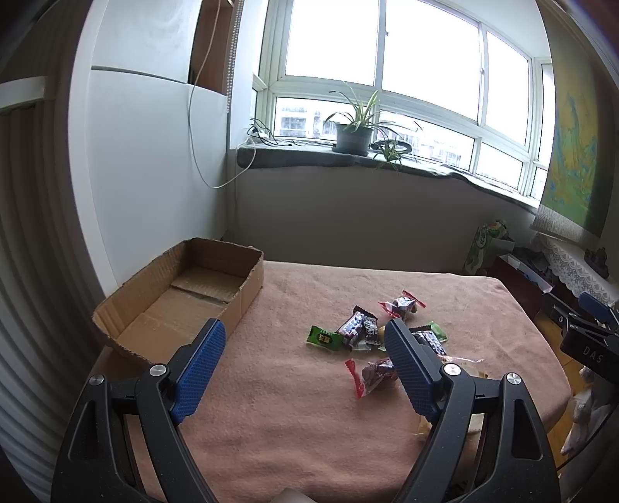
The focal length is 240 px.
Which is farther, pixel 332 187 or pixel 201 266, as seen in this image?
pixel 332 187

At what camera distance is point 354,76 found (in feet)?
3.961

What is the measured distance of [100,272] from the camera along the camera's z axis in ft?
0.814

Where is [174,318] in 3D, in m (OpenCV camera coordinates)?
(-0.199, 0.093, 0.317)

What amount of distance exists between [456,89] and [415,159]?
80.3 centimetres

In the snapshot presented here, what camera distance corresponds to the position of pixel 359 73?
3.909ft

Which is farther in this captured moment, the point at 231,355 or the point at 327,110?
the point at 327,110

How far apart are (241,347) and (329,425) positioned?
15.4cm

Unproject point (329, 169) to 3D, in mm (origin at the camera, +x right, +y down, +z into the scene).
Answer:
(87, -309, 795)

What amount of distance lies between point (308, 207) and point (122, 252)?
0.662m

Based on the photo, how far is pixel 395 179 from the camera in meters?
0.803

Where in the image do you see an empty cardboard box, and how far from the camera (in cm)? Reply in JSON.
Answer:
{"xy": [186, 294], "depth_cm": 36.6}

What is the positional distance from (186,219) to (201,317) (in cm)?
32.4

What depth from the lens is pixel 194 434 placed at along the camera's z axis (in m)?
0.176

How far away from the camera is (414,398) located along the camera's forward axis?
2.91 inches

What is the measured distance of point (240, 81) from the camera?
70.9 cm

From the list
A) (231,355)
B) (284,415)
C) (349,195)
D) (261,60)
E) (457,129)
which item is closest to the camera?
(284,415)

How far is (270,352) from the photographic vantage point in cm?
29.5

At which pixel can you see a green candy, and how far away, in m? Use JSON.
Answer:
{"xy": [324, 337], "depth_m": 0.311}
